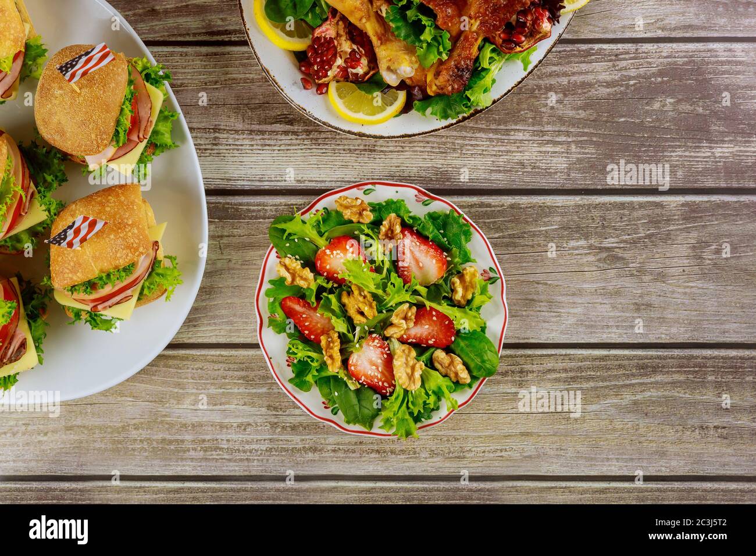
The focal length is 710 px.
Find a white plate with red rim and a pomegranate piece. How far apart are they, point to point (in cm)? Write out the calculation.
White plate with red rim: pixel (418, 208), depth ≈ 58.1 cm
Pomegranate piece: pixel (339, 52), depth ≈ 53.7 cm
Difference across the image ≈ 12.8 cm
Depth difference = 58.1 − 53.7 = 4.4 cm
Straight-line distance = √(difference across the image² + depth difference²) = √(12.8² + 4.4²) = 13.5 cm
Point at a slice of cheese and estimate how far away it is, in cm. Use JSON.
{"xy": [121, 307], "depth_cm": 56.1}
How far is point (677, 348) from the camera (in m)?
0.651
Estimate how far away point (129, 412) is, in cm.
64.6
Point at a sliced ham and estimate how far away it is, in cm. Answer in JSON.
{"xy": [121, 287], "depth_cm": 55.2}
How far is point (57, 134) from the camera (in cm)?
54.0
